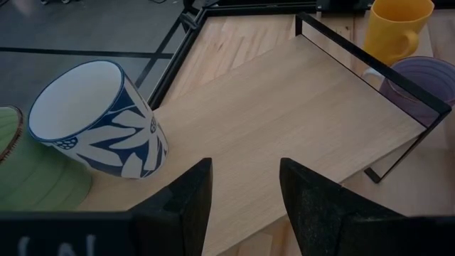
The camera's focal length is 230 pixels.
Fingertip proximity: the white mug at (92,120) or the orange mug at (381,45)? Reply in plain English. The white mug.
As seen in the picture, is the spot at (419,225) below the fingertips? Yes.
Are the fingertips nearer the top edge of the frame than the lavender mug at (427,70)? No.
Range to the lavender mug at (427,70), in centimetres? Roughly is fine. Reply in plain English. It's roughly 32 cm from the lens.
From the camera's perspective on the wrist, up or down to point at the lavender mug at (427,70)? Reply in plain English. Up, in its own frame.
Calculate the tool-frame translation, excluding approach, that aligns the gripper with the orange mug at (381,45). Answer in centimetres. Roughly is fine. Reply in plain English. The gripper should go 27 cm right and 6 cm up.
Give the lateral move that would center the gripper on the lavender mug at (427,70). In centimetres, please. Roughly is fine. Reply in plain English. Probably 27 cm right.
